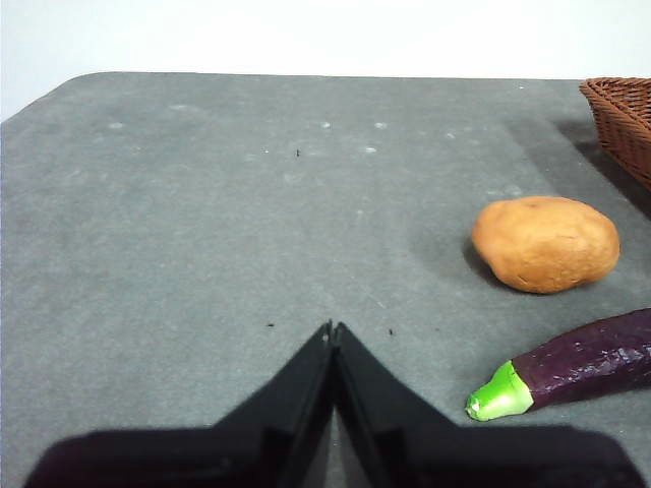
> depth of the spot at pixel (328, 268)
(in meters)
The spot at pixel (328, 268) sits about 0.321 meters away.
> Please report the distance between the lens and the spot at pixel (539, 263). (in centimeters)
The camera is 28.1 centimeters from the spot at pixel (539, 263).
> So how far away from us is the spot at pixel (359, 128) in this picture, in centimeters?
Depth: 53.1 centimeters.
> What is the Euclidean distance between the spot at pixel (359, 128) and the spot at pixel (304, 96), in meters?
Roughly 0.127 meters in a straight line.
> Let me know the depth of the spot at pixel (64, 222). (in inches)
It's roughly 14.2 inches from the lens.
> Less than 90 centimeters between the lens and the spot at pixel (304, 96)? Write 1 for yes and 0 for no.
1
